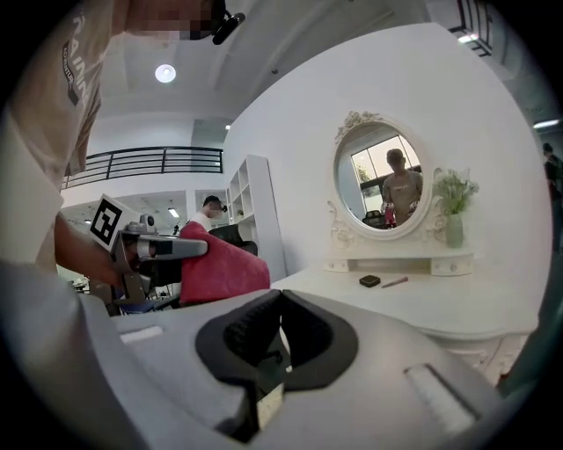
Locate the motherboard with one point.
This photo doesn't show any motherboard.
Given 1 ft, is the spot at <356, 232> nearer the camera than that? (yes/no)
no
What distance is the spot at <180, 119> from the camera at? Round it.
9 ft from the camera.
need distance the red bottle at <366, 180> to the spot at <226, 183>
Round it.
The camera can't see the red bottle from here.
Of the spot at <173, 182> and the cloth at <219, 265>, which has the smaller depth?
Closer: the cloth at <219, 265>
